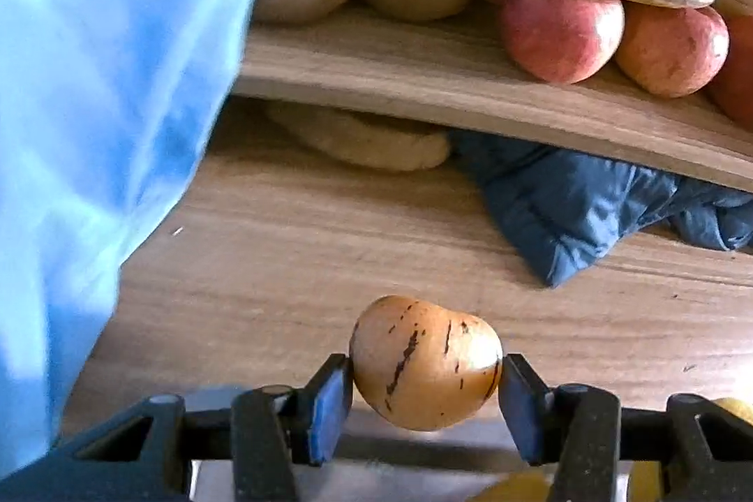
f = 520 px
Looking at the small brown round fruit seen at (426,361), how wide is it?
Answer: 4 centimetres
